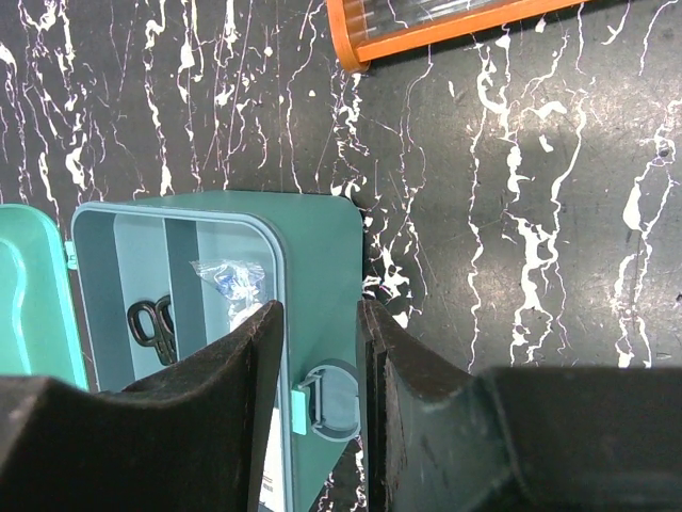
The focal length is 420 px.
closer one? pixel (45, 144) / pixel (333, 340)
pixel (333, 340)
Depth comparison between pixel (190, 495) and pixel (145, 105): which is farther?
pixel (145, 105)
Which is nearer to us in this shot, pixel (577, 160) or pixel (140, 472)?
pixel (140, 472)
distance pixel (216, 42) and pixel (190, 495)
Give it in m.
0.350
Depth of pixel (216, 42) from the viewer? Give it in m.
0.332
